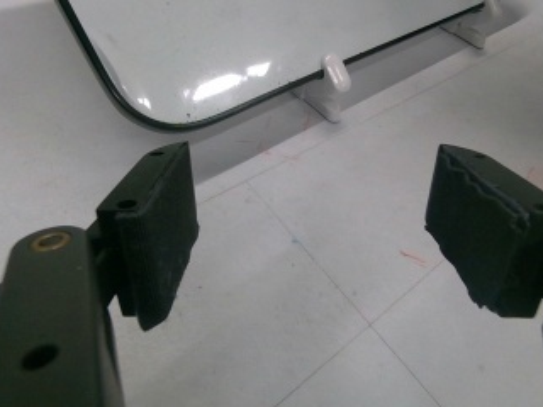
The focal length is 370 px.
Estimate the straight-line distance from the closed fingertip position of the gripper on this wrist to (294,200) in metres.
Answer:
0.081

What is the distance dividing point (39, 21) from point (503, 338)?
1.102ft

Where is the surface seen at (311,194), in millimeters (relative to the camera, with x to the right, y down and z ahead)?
(21, -5, 192)

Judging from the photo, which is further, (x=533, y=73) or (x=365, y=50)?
(x=533, y=73)

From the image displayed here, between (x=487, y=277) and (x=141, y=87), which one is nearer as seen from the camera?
(x=487, y=277)

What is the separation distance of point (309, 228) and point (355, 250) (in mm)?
24

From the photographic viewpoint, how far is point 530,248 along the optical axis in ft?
0.243

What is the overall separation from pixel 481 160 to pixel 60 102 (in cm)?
22.0

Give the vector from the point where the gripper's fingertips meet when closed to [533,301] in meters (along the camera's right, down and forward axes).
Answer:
(0.049, 0.027, -0.027)

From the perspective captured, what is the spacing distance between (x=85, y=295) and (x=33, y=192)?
14.3 centimetres

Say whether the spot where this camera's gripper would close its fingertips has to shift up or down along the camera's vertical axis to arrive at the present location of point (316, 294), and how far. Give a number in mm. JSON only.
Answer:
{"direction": "down", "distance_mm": 44}

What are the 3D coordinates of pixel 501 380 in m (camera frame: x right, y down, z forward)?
(0.093, 0.072, 0.143)

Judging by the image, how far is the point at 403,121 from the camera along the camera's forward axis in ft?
0.764

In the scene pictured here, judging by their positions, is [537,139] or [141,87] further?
[537,139]

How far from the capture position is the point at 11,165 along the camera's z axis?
188mm

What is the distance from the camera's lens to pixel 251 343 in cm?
14.6

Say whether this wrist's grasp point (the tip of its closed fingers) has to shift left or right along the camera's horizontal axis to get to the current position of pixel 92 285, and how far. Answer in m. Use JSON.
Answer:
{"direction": "left", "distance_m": 0.042}

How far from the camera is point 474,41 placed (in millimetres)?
293

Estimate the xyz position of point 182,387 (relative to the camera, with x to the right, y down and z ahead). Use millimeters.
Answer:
(-32, 67, 135)

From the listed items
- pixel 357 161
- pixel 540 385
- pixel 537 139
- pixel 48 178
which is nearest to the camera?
pixel 540 385

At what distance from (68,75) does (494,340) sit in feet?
0.890

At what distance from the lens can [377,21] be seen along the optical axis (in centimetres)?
22.3

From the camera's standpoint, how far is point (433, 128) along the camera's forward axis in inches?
9.10

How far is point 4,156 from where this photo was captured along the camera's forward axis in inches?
7.52

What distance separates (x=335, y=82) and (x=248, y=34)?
0.173ft

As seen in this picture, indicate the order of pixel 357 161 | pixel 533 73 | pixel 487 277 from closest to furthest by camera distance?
pixel 487 277 < pixel 357 161 < pixel 533 73

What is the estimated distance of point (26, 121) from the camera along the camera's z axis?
0.206 meters
